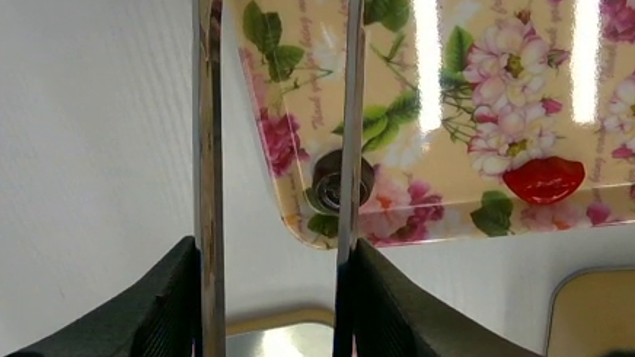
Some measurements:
> Where is the pink floral tray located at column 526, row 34 left-right relative to the gripper fingers, and how far? Tell me briefly.
Something like 3.9 inches right.
> Looking down the gripper's axis, how far ahead of the tips is the pink floral tray? Tell me briefly.
4.1 inches forward.
